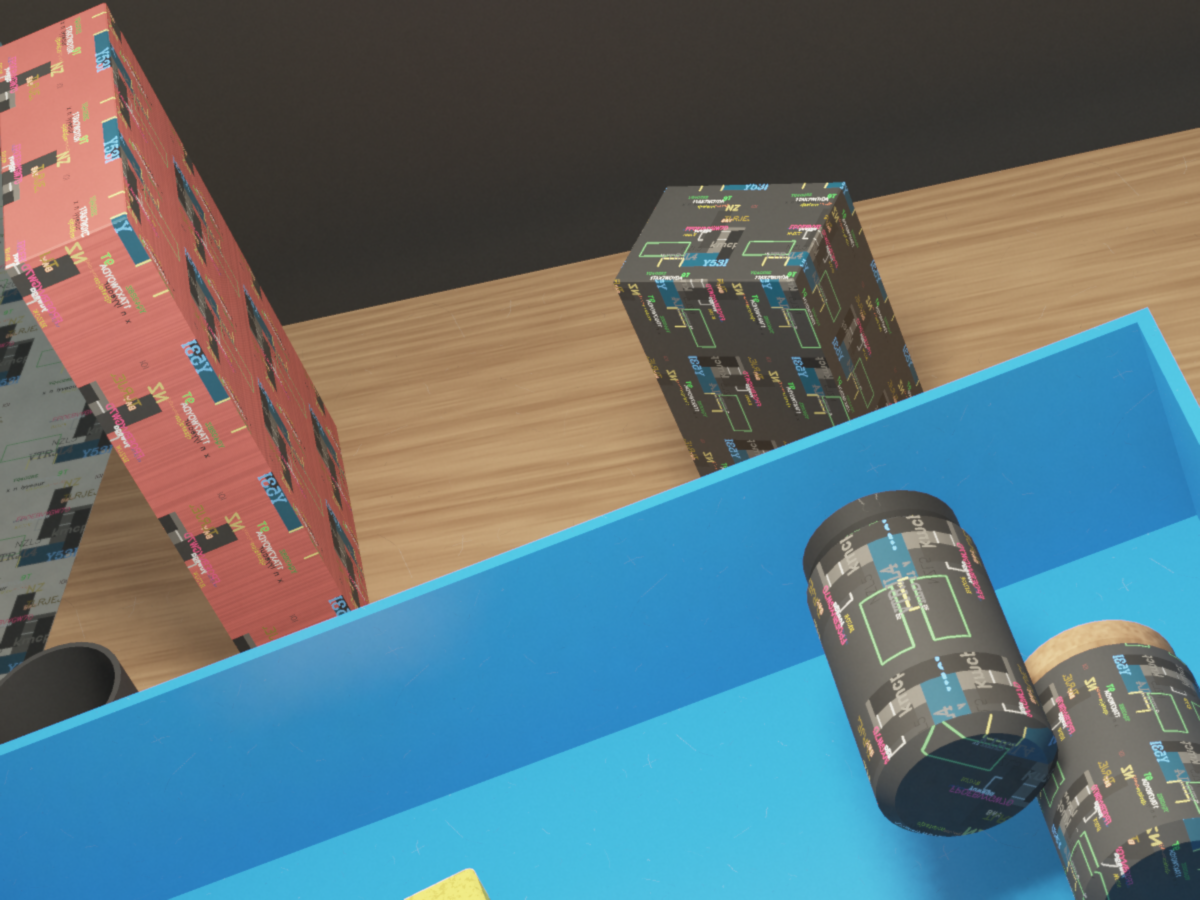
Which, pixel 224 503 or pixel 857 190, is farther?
pixel 857 190

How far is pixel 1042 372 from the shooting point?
1.28 m

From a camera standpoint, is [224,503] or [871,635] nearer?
[871,635]

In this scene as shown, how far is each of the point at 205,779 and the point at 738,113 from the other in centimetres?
51.9

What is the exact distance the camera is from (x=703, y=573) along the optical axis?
4.338 ft

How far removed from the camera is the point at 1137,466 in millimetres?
1322

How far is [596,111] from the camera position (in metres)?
1.66

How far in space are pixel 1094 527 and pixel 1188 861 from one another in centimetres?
24.6

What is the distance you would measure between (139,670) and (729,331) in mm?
384

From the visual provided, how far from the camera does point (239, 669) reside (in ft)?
4.32

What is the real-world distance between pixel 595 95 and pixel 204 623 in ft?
1.21

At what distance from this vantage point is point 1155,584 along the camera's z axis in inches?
52.04

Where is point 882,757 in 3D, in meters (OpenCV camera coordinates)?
(0.109, 0.118, 1.151)

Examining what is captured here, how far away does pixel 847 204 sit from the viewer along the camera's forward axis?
135.4 centimetres

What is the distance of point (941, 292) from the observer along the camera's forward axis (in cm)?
153.1

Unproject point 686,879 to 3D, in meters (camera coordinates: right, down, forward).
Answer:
(0.037, 0.185, 1.290)

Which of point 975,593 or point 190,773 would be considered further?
point 190,773
